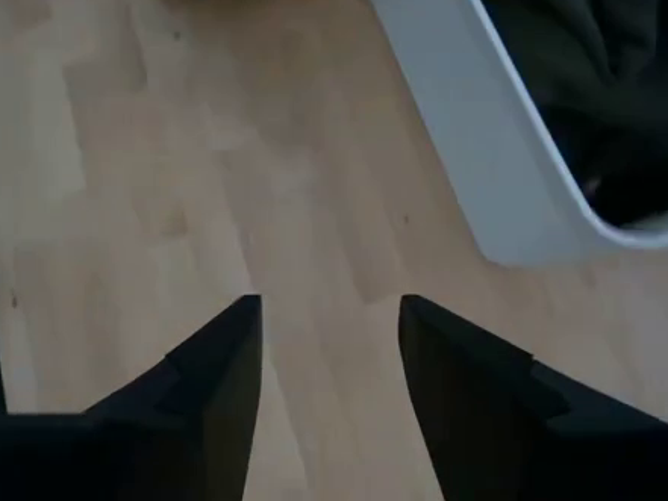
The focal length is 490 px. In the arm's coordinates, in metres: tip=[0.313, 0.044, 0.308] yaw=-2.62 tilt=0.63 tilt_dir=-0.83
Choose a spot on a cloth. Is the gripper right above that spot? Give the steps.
Cloth: at (632, 31)
Spot straight below the gripper: (358, 347)
Gap right in the picture ≈ 0.134 m
Gap up in the picture ≈ 0.136 m
Picture right, in the arm's axes = (cos(yaw), sin(yaw)) = (cos(-2.62), sin(-2.62)) = (-0.867, -0.498)
Picture up, in the arm's axes = (-sin(yaw), cos(yaw)) = (0.498, -0.867)
Move = gap right * picture right + gap up * picture up = 0.134 * (-0.867, -0.498) + 0.136 * (0.498, -0.867) = (-0.048, -0.185) m
New position = tip + move = (0.313, 0.044) + (-0.048, -0.185) = (0.265, -0.141) m
Distance to move = sqrt((-0.048)^2 + (-0.185)^2) = 0.191 m
Lined up (within 0.02 m)? 0.191 >= 0.02, so no
